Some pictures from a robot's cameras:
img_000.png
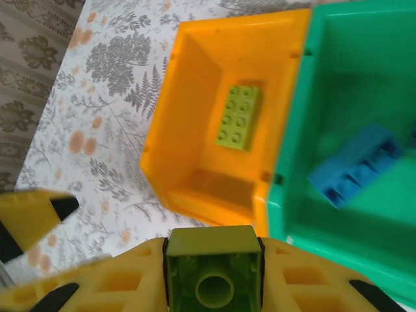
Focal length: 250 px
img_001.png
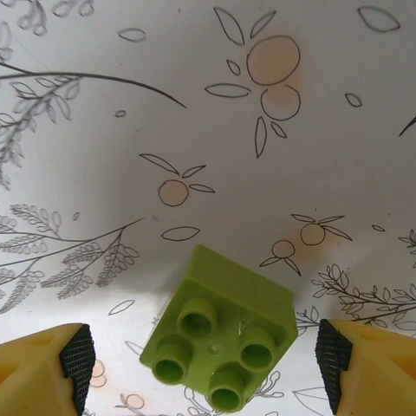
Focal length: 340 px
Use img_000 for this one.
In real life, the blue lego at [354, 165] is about 2.5 in long.
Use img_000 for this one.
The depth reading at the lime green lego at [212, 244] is 3.2 in.
